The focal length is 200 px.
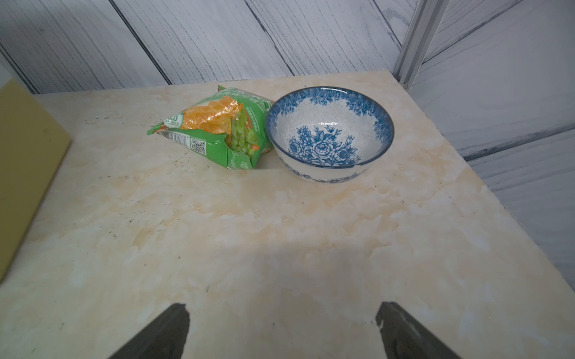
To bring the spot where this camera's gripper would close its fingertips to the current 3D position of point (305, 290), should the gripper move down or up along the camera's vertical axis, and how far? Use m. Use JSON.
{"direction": "down", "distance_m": 0.021}

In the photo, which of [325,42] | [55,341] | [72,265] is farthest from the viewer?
[325,42]

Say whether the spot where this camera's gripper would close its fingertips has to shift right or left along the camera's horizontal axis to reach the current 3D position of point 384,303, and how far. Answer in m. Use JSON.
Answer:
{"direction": "right", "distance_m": 0.044}

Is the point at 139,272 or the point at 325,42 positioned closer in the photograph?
the point at 139,272

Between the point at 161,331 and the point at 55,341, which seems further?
the point at 55,341

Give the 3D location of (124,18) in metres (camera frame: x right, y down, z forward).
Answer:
(-0.233, -0.235, 0.294)

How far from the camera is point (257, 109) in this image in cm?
19.6

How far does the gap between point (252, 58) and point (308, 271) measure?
335mm

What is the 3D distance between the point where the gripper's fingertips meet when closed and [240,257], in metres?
0.09

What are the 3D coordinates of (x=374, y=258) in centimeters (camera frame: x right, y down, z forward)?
(7.6, 5.4, 17.0)

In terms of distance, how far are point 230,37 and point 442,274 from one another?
0.39 metres

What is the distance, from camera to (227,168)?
223 millimetres

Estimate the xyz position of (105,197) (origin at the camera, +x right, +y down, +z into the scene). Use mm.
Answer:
(-187, 7, 210)

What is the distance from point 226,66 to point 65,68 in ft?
0.87

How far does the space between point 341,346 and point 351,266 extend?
53mm

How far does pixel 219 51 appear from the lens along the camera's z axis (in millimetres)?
332

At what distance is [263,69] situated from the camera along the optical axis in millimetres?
357

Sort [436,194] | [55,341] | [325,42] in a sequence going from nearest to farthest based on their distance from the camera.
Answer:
[55,341] → [436,194] → [325,42]

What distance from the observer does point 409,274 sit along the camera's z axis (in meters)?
0.16

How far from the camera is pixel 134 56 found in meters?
0.33

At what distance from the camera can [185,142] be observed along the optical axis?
0.21m

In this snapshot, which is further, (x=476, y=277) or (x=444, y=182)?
(x=444, y=182)

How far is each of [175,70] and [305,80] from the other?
0.736ft

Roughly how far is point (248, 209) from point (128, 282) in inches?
4.32

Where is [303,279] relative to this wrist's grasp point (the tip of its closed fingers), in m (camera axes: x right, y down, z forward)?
(0.015, 0.016, 0.066)

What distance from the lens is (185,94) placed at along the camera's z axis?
0.32 metres

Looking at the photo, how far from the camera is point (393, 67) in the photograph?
1.223 ft
